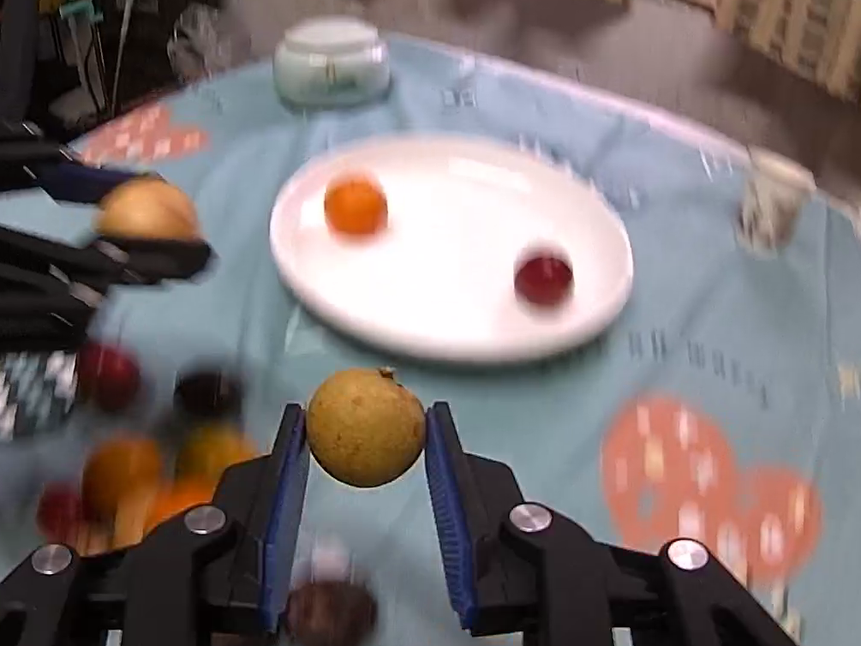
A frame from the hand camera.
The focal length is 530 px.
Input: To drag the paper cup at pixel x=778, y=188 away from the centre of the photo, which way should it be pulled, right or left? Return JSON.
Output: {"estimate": "right"}
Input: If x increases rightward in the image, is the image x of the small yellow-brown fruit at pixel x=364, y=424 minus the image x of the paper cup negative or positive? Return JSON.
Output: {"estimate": "negative"}
